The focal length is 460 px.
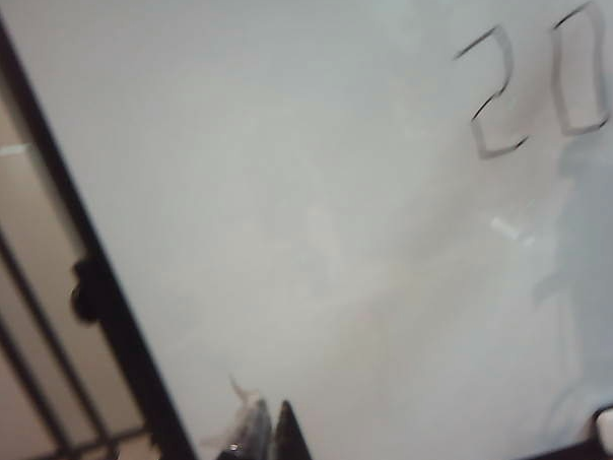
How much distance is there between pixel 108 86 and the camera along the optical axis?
506 mm

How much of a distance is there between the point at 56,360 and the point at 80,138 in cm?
138.0

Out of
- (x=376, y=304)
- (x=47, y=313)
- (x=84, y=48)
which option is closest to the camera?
(x=84, y=48)

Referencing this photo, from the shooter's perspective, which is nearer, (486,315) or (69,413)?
(486,315)

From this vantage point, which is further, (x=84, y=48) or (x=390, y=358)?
(x=390, y=358)

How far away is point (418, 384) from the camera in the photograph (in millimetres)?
603

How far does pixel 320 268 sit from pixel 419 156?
177 millimetres

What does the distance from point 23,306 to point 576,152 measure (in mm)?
1658

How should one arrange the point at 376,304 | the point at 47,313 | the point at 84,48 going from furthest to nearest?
the point at 47,313 > the point at 376,304 > the point at 84,48

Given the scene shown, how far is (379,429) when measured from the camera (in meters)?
0.617

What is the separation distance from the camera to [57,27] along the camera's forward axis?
491 mm

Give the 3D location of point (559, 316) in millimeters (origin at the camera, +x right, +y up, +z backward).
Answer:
(324, -111, -586)

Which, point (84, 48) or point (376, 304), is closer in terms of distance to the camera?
point (84, 48)

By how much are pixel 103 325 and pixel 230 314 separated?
0.147m

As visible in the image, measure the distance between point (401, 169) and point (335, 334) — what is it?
0.729ft

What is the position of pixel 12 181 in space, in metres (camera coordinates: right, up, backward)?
(-0.882, 0.146, -1.411)

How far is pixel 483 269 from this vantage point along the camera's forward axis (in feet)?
1.865

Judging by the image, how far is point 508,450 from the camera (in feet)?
2.069

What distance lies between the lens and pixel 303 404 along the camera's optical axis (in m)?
0.605

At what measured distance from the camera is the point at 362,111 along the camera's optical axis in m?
0.521

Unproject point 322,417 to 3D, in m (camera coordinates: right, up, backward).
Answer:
(0.021, -0.249, -0.610)

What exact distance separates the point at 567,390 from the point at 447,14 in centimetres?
50.2

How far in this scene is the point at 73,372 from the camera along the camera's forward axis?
1620 mm
